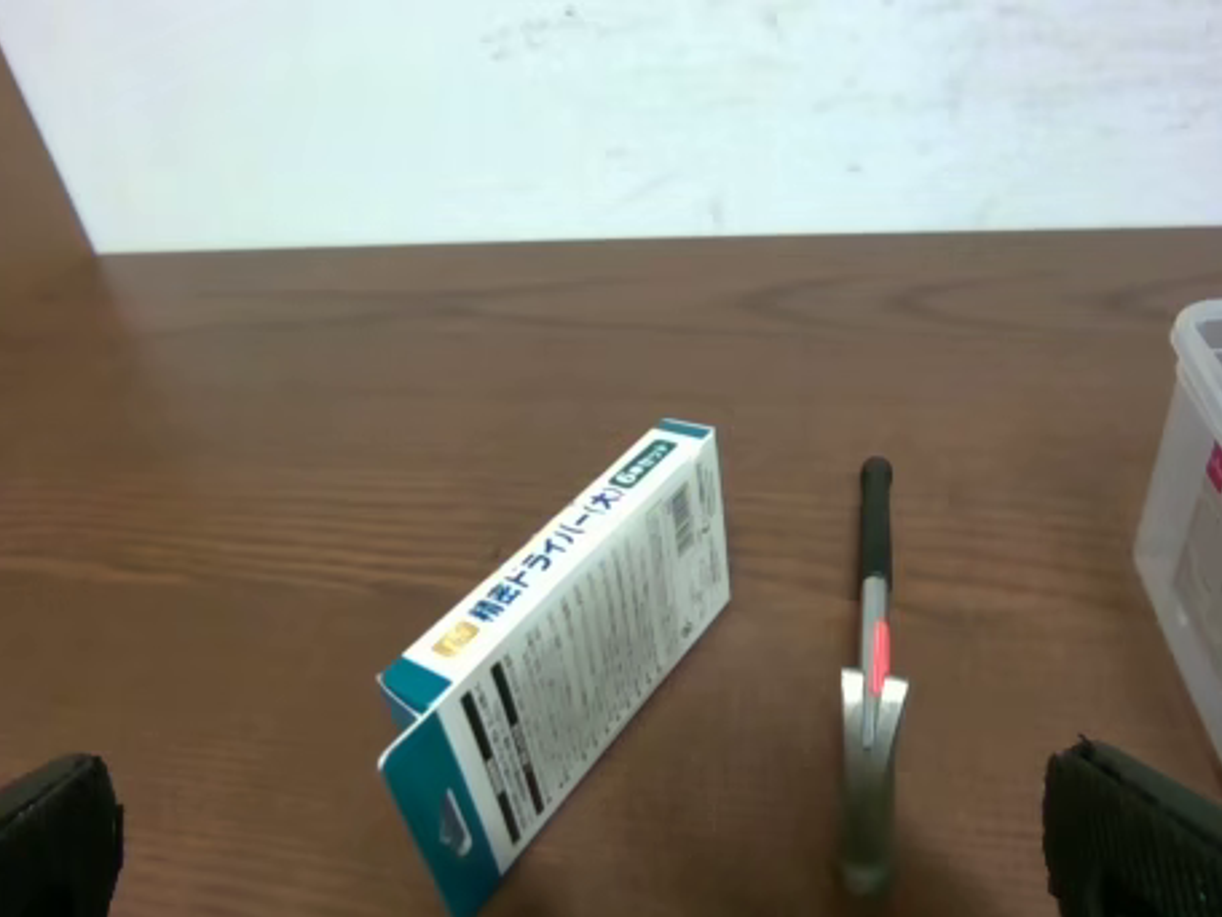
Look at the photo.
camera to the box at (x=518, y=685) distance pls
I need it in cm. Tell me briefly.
Close to 23.0 cm.
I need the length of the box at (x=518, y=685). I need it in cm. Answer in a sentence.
It comes to about 14.5 cm.
